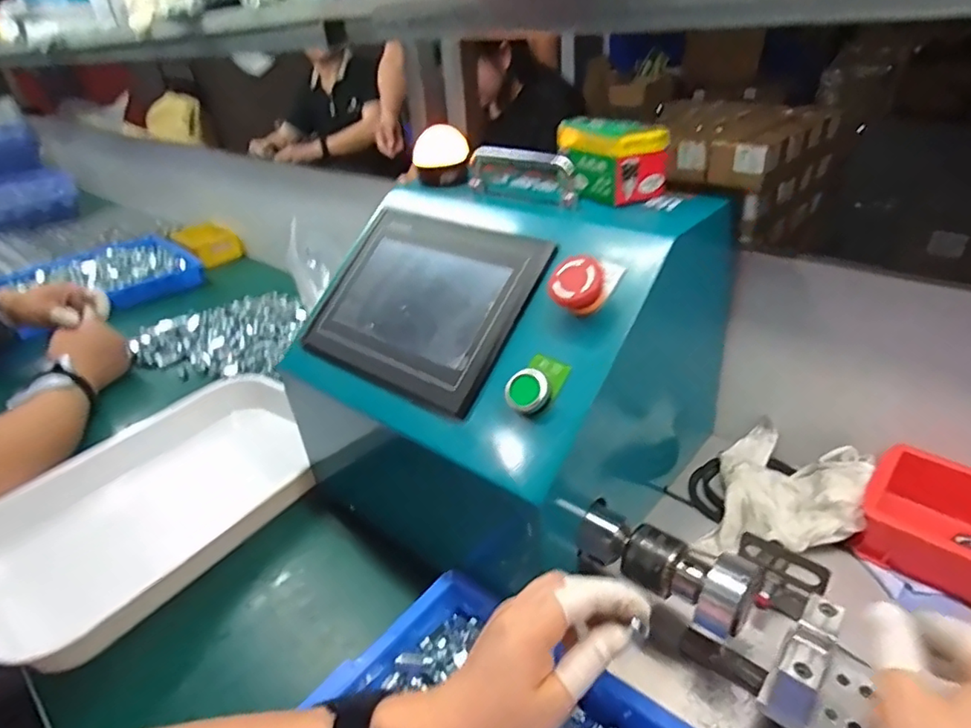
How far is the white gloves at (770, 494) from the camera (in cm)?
50.0
